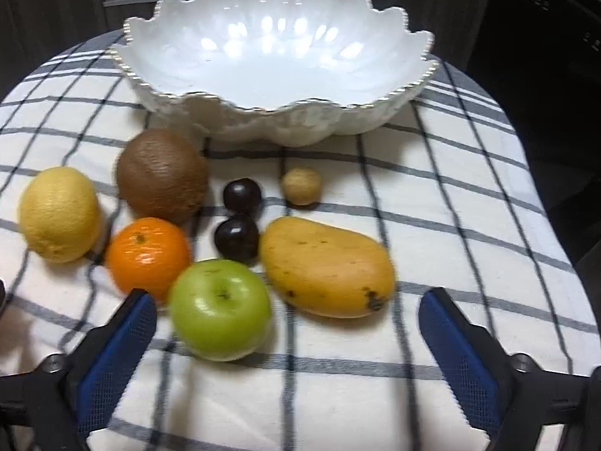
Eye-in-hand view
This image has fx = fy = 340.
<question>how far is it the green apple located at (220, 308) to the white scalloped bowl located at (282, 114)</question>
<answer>approximately 11.2 centimeters</answer>
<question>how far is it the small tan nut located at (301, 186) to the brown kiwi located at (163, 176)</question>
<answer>approximately 8.5 centimeters</answer>
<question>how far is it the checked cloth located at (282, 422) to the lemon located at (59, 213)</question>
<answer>approximately 15.7 centimeters</answer>
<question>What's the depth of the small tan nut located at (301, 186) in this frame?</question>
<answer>approximately 21.6 centimeters</answer>
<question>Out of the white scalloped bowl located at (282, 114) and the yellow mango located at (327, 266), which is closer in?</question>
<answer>the yellow mango</answer>
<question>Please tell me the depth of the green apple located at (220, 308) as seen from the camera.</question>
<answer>approximately 13.4 centimeters</answer>
